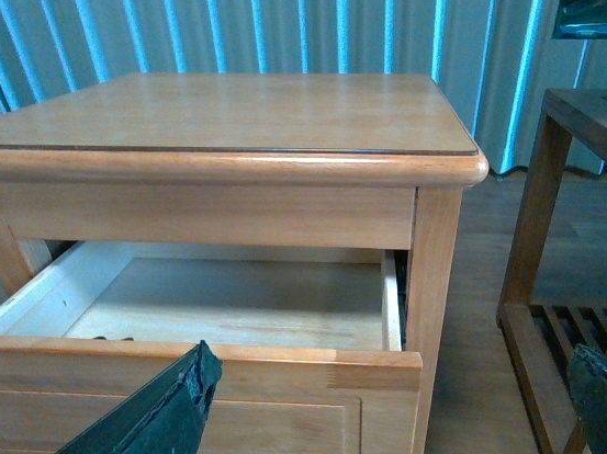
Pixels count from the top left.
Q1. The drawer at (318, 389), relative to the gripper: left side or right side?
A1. left

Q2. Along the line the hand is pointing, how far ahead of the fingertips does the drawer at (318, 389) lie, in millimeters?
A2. 132 millimeters

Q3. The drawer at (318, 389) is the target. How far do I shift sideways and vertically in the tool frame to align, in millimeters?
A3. left: 26 millimeters, then down: 152 millimeters

